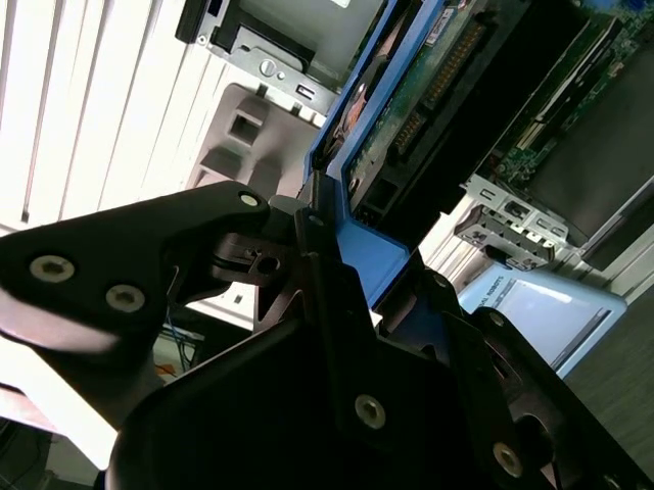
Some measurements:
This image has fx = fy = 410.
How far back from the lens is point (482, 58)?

11 cm

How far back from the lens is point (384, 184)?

13 cm

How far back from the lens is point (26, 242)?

7 cm

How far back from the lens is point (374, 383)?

7 cm

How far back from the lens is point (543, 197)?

42 cm

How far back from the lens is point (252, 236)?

10 cm

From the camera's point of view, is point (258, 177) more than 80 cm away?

no

